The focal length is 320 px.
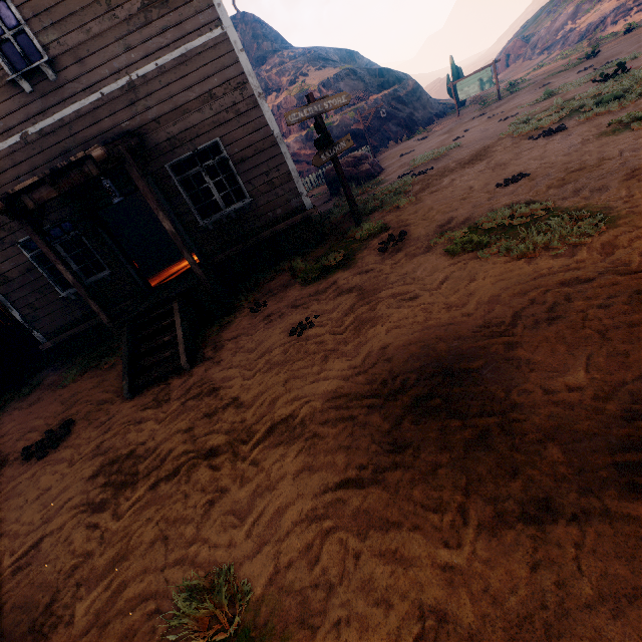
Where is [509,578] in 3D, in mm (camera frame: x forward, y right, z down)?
(1617, 948, 1296)

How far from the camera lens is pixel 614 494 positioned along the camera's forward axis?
5.71ft

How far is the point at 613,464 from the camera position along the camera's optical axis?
6.12 feet

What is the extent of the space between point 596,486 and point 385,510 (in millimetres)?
1215

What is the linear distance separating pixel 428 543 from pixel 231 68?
350 inches

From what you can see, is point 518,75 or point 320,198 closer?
point 320,198

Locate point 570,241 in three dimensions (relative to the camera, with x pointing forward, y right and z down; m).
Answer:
(3.91, 3.04, -0.97)

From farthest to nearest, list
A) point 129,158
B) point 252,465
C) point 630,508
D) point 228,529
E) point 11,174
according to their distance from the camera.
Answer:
point 11,174, point 129,158, point 252,465, point 228,529, point 630,508

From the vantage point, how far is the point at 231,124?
7387 millimetres

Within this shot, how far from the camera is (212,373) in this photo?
5.08m

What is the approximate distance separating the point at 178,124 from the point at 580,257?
8.01 m

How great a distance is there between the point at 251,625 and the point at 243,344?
397 cm

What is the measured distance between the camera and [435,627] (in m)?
1.58

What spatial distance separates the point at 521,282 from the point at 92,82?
891 centimetres

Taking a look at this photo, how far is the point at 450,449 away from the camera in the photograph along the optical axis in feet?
7.65

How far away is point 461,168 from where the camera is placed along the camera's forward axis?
9.34 metres

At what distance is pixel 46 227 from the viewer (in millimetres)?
7559

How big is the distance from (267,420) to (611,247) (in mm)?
4261

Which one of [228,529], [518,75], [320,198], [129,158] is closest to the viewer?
[228,529]

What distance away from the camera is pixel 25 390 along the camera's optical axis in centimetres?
793

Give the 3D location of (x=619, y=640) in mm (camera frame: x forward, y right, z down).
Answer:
(1323, 1230, 1317)

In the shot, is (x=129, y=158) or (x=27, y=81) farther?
(x=27, y=81)

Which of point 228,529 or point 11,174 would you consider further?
point 11,174
